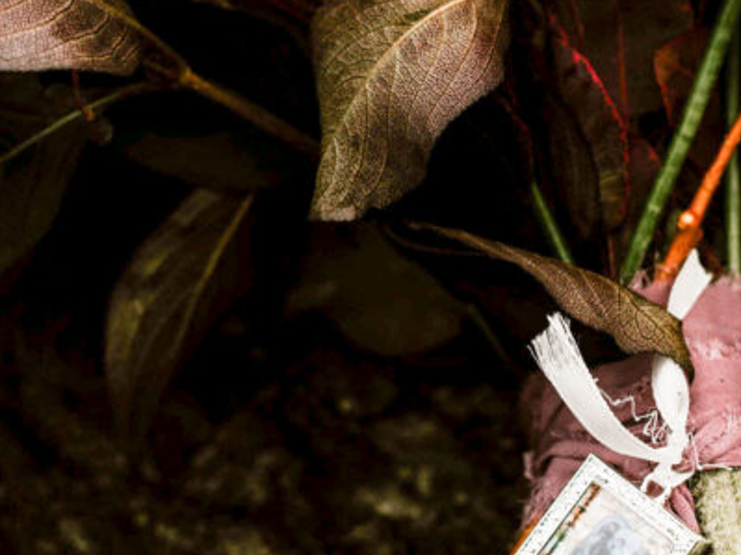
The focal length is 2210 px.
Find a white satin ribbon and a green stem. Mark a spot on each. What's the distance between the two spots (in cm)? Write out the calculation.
White satin ribbon: at (602, 411), depth ~ 34.8 cm
Green stem: at (706, 71), depth ~ 36.6 cm
Difference across the image ~ 5.7 cm
Depth difference = 36.6 - 34.8 = 1.8 cm
Total distance = sqrt(difference across the image**2 + depth difference**2) = sqrt(5.7**2 + 1.8**2) = 6.0 cm
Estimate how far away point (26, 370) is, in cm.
41.9
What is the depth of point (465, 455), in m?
0.431
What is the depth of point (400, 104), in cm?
32.7
